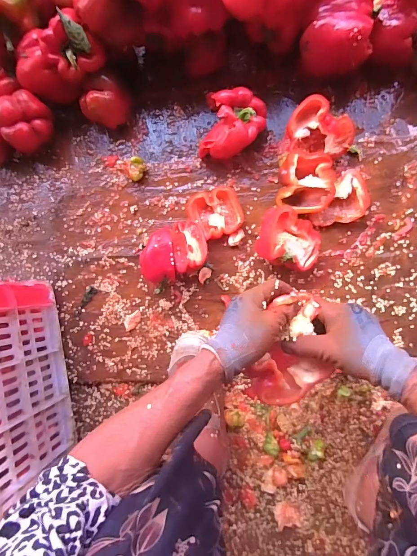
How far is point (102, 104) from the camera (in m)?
0.556
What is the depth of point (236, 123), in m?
0.515
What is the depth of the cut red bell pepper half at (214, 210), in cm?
56.5
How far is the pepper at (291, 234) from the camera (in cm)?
52.5
